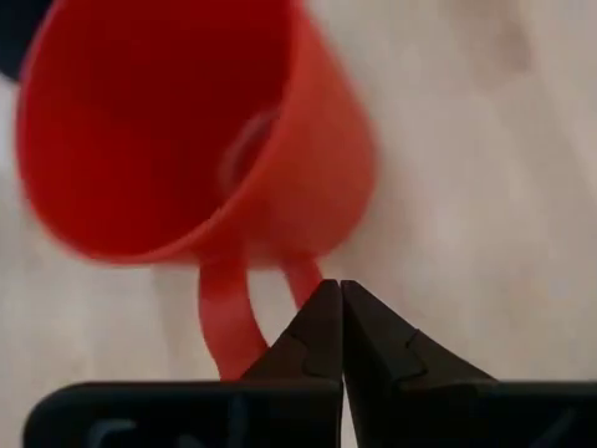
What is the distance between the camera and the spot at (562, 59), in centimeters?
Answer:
14.3cm
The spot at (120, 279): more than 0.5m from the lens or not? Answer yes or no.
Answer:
no
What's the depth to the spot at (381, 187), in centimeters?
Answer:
16.3cm
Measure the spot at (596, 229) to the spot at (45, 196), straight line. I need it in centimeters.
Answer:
17.0cm
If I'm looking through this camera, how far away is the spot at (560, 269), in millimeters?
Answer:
134mm
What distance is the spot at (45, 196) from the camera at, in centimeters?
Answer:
11.0cm
